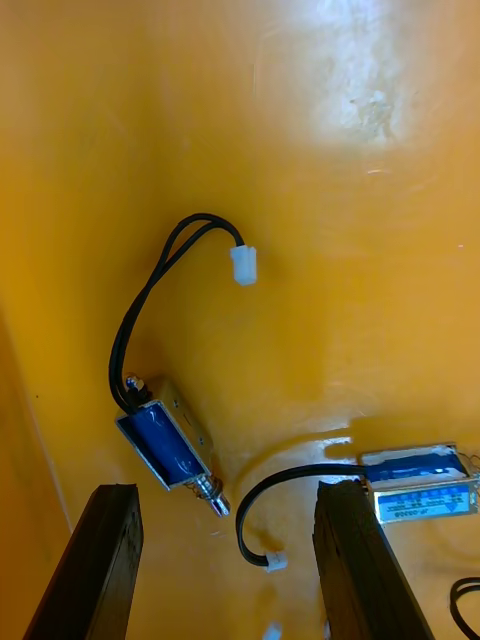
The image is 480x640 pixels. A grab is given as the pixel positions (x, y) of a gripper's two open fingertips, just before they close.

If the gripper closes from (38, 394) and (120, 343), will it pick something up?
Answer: No

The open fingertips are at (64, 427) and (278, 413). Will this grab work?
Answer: Yes

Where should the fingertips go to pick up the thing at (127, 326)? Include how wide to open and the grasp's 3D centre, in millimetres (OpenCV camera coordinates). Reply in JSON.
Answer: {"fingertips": [[99, 426], [234, 402]], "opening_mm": 43, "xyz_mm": [-19, 31, 117]}

